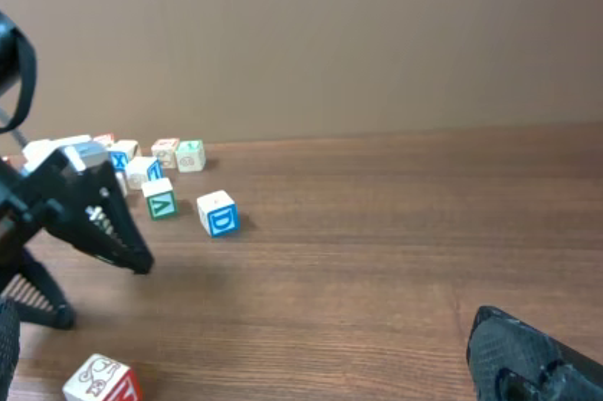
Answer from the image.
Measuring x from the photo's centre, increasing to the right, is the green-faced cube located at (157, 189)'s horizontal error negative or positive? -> negative
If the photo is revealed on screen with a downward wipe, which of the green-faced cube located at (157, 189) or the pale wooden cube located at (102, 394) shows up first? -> the green-faced cube
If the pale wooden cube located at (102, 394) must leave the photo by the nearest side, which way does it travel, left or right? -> left
